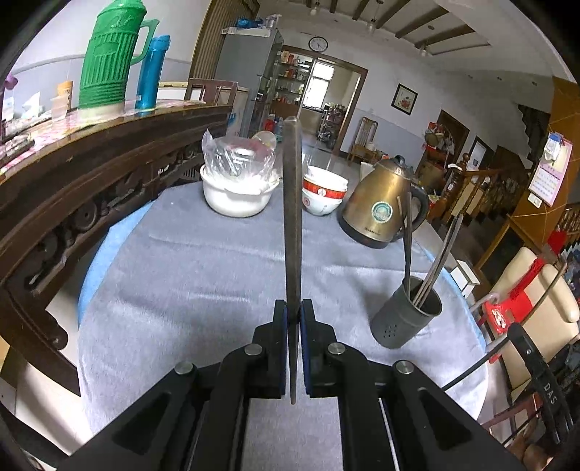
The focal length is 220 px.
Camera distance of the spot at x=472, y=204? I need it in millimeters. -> The spot at x=472, y=204 sits about 2409 mm away.
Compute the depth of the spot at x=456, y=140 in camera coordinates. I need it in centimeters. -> Looks like 358.3 cm.
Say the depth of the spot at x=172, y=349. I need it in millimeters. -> Maybe 228 mm.
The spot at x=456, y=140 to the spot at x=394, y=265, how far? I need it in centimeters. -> ~534.7 cm
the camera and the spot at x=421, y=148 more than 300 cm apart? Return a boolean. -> true
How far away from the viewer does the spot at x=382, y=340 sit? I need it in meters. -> It's roughly 0.314 m from the lens.
